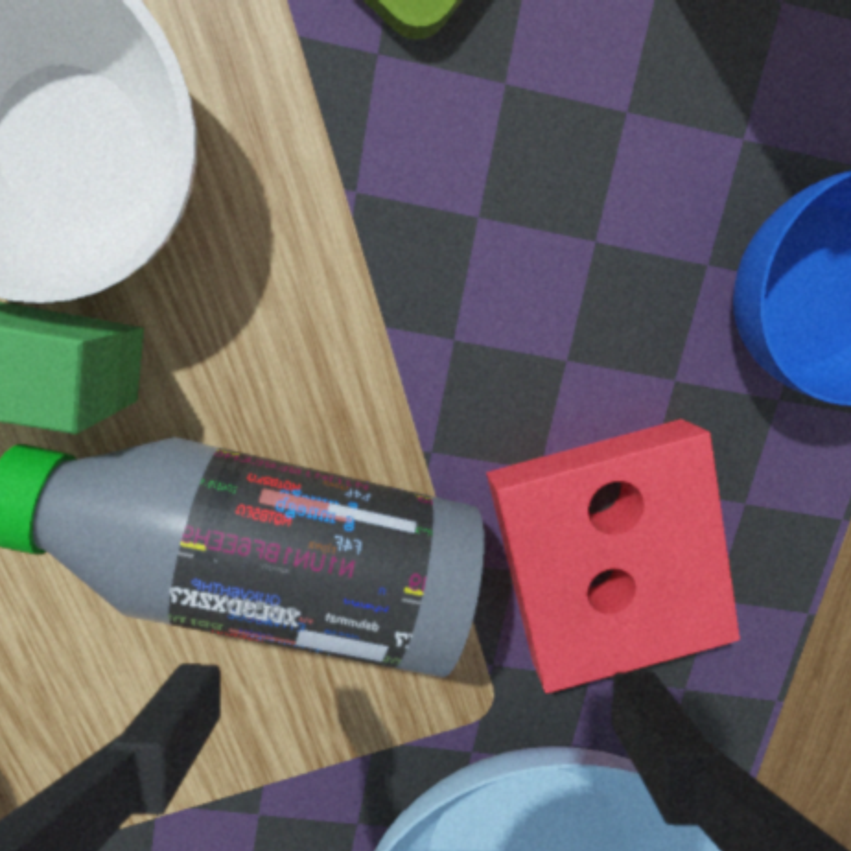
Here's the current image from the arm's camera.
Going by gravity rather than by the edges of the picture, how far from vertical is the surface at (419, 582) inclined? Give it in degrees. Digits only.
66

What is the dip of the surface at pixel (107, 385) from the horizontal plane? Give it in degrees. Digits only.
90

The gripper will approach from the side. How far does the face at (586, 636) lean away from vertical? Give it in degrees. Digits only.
90

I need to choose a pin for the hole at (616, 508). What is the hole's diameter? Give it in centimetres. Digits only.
2

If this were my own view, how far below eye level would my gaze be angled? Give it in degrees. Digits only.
76

